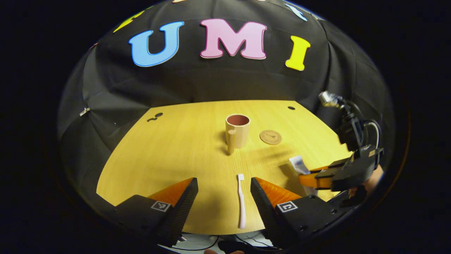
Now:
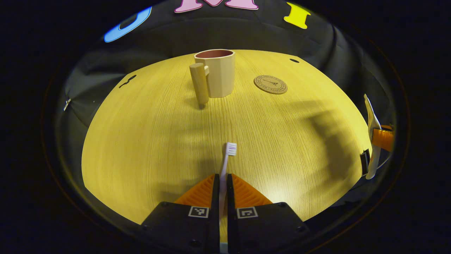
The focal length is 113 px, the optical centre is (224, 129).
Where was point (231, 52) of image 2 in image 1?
[248, 119]
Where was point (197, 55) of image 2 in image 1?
[228, 120]
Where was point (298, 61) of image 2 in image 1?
[294, 108]
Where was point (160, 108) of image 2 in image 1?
[198, 151]
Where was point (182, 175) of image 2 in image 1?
[219, 193]
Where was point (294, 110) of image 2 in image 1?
[284, 154]
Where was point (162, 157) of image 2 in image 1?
[205, 183]
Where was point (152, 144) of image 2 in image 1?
[196, 175]
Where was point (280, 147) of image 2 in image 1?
[275, 177]
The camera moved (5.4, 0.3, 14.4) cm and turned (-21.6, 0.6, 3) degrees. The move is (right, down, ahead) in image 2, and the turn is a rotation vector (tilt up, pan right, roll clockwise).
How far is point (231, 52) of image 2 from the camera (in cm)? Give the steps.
In image 1: (248, 119)
Lens distortion: too large to triangulate
Estimated depth ≈ 16.6 cm
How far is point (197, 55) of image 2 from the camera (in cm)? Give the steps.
In image 1: (228, 120)
Lens distortion: too large to triangulate
Estimated depth ≈ 17.1 cm
